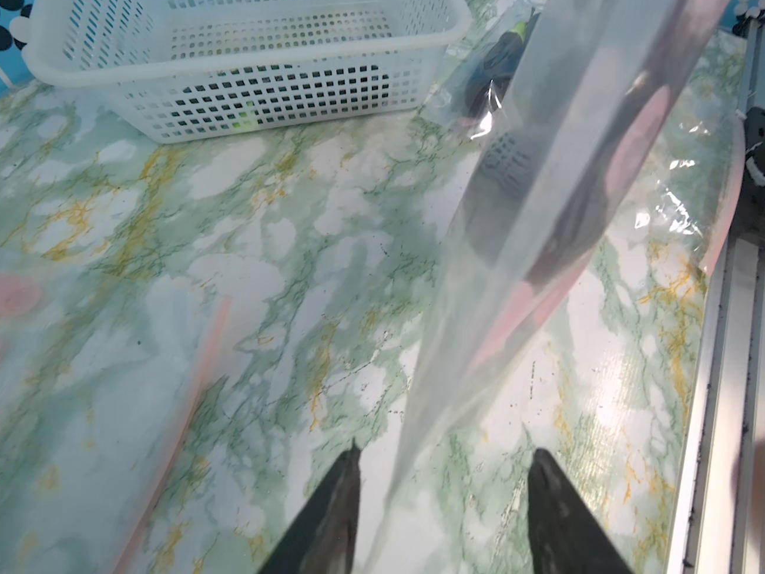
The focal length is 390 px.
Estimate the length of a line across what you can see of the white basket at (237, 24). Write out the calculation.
Physical span ≈ 34.2 cm
Edges: (32, 29), (466, 29)
Span in pixels = 466 − 32 = 434 px
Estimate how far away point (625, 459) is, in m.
0.297
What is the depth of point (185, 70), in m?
0.312
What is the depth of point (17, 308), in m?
0.314
